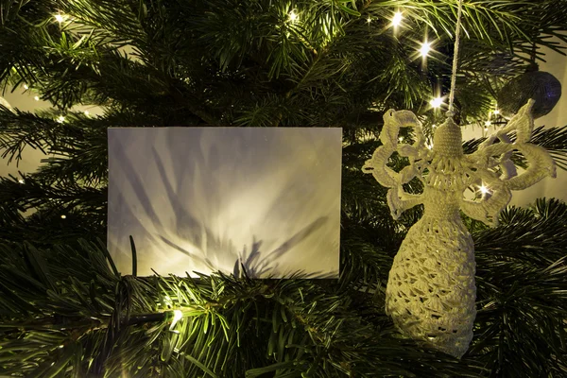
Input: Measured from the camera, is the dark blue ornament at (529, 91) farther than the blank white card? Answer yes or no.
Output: yes
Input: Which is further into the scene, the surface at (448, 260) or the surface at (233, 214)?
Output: surface at (233, 214)
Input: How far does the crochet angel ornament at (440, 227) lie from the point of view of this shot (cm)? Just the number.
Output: 22
